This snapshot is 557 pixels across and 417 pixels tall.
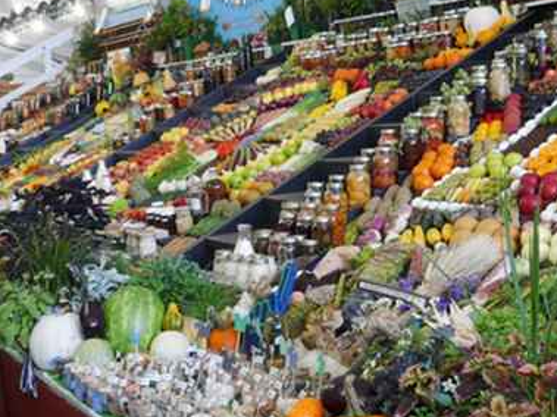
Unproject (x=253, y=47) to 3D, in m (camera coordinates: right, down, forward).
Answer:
(-0.27, -1.78, 10.05)

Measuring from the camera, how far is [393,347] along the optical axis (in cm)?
234

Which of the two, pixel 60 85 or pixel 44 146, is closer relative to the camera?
pixel 44 146

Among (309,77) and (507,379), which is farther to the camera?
(309,77)

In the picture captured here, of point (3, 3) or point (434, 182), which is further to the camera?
point (3, 3)

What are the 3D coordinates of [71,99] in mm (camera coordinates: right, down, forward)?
(-3017, -1608, 13568)

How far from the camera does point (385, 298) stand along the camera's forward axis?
311 cm

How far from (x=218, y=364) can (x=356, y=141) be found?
293 cm

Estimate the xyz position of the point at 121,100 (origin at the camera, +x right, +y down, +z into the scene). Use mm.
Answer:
(-2021, -1401, 11919)

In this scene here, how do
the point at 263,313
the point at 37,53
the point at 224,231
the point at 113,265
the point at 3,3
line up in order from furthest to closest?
the point at 3,3 > the point at 37,53 > the point at 224,231 > the point at 113,265 > the point at 263,313

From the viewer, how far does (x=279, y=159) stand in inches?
245

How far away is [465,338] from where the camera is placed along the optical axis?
6.52 ft

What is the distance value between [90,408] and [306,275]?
1129mm

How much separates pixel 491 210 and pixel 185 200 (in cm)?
253

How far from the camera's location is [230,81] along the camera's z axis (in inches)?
382

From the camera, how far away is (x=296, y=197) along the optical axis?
17.5 feet

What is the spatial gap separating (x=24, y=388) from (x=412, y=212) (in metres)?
1.92

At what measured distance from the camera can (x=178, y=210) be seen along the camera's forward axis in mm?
5717

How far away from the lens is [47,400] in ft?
11.6

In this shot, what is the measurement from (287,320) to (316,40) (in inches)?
221

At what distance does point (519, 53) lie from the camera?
544 centimetres

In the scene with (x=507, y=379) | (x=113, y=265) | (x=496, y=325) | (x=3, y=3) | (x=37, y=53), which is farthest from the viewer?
(x=3, y=3)

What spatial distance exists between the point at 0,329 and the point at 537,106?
299 cm
